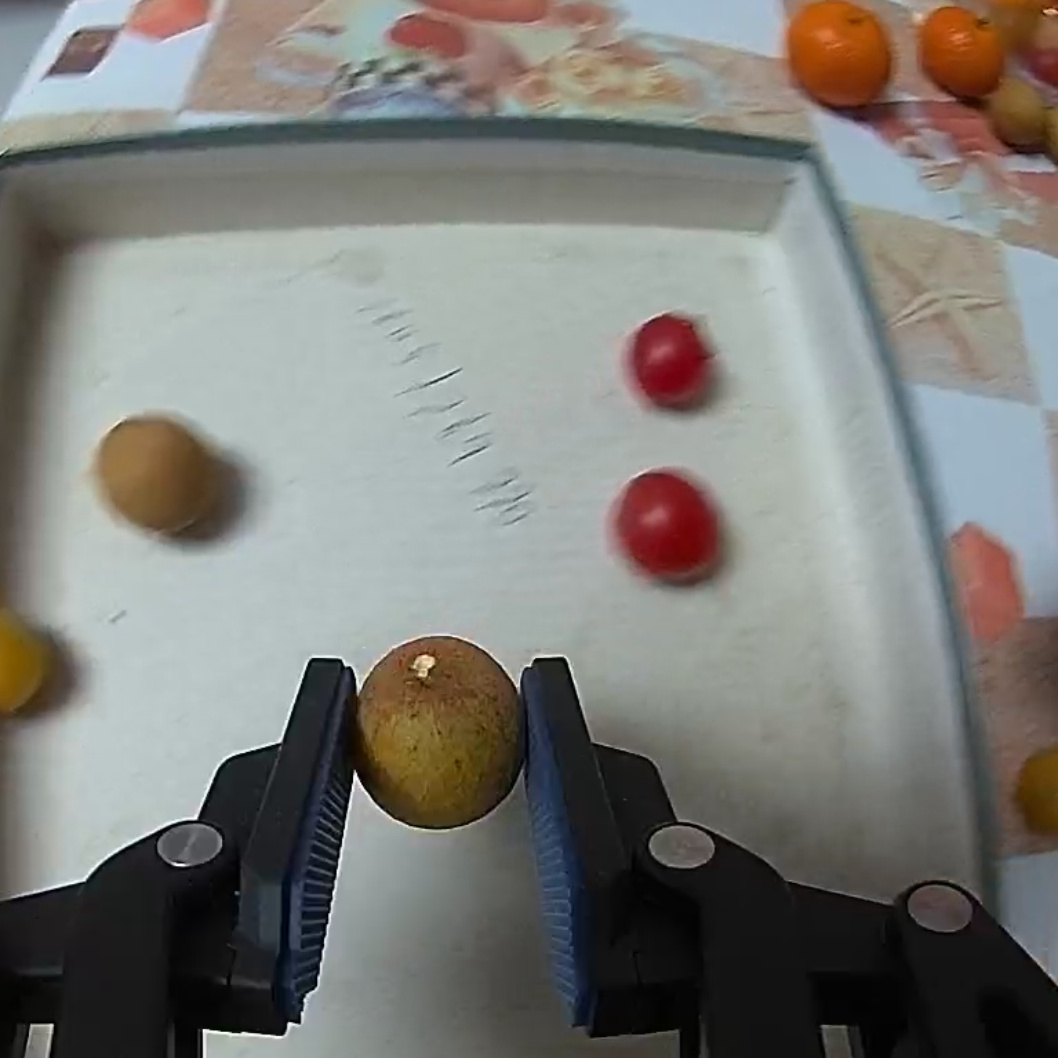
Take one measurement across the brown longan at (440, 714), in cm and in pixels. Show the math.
Real size ≈ 2.7 cm
Edges: (430, 830), (448, 636)
Size in pixels = √((448 − 430)² + (830 − 636)²) = 195 px
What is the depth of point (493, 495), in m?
0.185
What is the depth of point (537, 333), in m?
0.202
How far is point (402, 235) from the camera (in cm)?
21.2
